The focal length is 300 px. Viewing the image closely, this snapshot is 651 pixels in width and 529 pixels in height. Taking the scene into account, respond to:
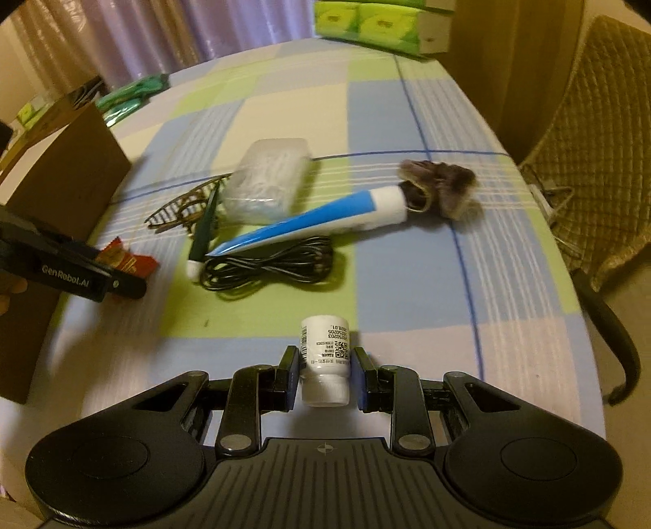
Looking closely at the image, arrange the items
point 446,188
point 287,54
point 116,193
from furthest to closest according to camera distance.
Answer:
point 287,54 > point 116,193 > point 446,188

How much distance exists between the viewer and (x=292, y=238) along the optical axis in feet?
0.678

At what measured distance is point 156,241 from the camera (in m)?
0.257

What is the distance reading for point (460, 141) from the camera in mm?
262

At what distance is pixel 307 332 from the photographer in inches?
5.36

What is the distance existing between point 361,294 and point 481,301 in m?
0.080

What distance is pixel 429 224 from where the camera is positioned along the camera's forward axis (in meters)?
0.215

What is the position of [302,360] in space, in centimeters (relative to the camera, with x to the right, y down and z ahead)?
(-0.8, 3.5, 13.0)

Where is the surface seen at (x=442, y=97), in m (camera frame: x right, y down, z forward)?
(0.151, -0.227, 0.308)

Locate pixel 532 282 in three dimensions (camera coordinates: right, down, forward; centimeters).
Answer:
(14.9, 0.2, 17.8)

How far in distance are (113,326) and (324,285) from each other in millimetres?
184

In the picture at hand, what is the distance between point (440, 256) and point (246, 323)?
14.0 centimetres

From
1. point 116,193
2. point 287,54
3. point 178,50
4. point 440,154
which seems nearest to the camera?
point 440,154

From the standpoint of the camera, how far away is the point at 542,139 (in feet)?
1.925

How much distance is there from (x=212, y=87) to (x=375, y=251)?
445 mm

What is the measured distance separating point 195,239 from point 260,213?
54mm

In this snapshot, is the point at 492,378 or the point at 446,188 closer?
the point at 492,378

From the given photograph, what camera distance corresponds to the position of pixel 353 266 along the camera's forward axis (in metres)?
0.208

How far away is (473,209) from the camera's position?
21.7cm

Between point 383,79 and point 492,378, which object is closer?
point 492,378

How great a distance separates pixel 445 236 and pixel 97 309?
306mm

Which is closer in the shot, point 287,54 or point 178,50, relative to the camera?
point 287,54

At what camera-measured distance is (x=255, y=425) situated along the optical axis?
0.063m
